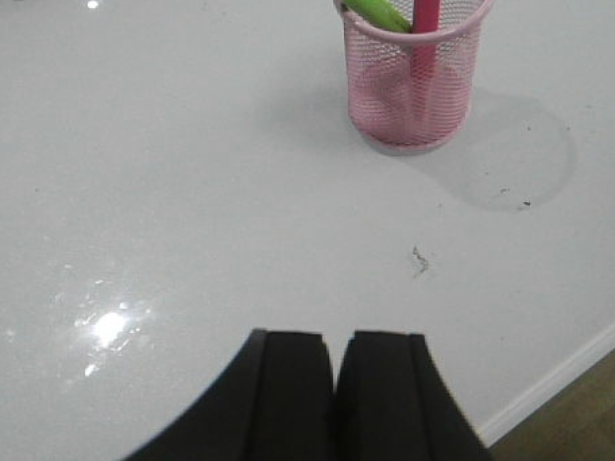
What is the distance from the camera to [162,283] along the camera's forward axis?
39.3 centimetres

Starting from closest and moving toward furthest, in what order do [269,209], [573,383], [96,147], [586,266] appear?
[573,383] → [586,266] → [269,209] → [96,147]

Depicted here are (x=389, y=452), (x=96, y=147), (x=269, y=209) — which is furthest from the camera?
(x=96, y=147)

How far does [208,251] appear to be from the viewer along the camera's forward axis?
0.400 meters

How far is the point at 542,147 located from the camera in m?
0.411

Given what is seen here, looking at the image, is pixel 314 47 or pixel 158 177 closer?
pixel 158 177

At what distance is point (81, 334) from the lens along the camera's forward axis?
38.1 centimetres

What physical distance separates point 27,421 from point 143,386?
62 mm

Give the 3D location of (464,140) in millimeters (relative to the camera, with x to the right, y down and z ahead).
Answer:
(101, -58, 420)

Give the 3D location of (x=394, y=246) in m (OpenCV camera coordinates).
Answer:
(0.051, 0.009, 0.387)

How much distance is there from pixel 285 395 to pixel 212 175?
34.2 centimetres

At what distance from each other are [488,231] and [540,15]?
185 millimetres

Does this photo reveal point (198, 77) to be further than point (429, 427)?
Yes

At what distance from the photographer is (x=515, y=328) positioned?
1.162 feet

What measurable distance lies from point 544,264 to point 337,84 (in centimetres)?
18.6

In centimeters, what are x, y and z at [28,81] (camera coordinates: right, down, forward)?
(-20.0, -10.7, 49.0)

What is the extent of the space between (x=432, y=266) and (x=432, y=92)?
0.100 m

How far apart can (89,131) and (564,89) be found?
0.320 m

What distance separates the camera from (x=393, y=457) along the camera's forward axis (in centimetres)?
8.2

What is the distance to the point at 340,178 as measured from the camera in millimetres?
416

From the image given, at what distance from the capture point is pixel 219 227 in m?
0.408

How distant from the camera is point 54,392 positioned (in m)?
0.366

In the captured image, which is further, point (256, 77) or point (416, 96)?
point (256, 77)
